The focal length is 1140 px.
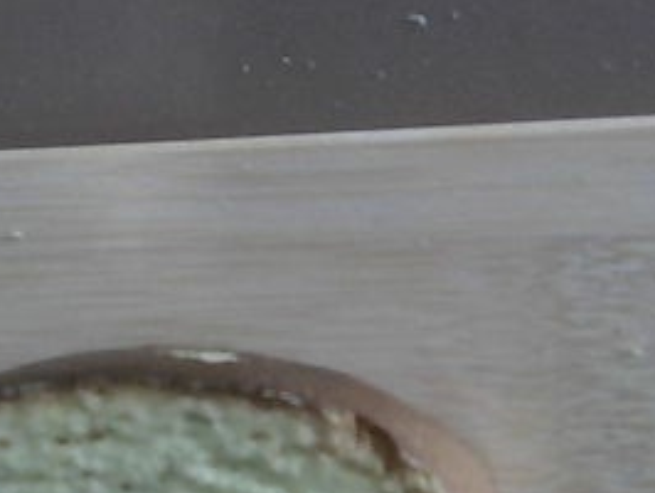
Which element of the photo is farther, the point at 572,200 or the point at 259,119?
the point at 259,119

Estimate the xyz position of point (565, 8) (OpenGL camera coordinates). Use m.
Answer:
(0.038, 0.038, -0.181)

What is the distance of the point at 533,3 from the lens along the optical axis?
0.596ft

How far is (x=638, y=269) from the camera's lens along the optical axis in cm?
16.6

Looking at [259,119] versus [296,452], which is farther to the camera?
[259,119]

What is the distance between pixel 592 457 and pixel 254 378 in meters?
0.052

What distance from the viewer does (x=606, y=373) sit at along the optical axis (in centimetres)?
16.8

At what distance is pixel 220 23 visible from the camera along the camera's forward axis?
192 millimetres

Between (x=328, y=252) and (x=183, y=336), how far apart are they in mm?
27

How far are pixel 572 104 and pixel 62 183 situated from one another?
0.082 m

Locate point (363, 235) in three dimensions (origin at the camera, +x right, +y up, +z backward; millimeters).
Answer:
(5, 2, -174)

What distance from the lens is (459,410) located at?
0.564 feet

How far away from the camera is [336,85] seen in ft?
0.618

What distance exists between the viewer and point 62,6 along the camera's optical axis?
19.8cm

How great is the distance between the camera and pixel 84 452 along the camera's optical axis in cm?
16.2

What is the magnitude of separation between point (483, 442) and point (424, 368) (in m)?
0.014

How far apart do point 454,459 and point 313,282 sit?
0.113 ft

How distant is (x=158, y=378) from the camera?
0.161 m

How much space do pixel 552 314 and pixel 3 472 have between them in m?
0.083

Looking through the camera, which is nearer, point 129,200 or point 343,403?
point 343,403

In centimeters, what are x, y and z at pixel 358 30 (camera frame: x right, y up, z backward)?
(0.5, 3.5, -18.7)
